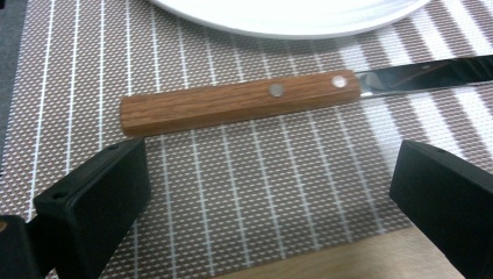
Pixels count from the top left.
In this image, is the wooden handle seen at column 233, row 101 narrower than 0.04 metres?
Yes
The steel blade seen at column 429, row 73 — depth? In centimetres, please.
About 11.8 centimetres
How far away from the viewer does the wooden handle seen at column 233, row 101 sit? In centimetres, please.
About 10.1 centimetres
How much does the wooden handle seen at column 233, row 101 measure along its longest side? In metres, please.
About 0.097 metres
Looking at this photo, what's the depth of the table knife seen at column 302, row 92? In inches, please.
About 4.1 inches
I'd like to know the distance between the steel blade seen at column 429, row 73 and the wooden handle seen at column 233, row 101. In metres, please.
About 0.095 metres
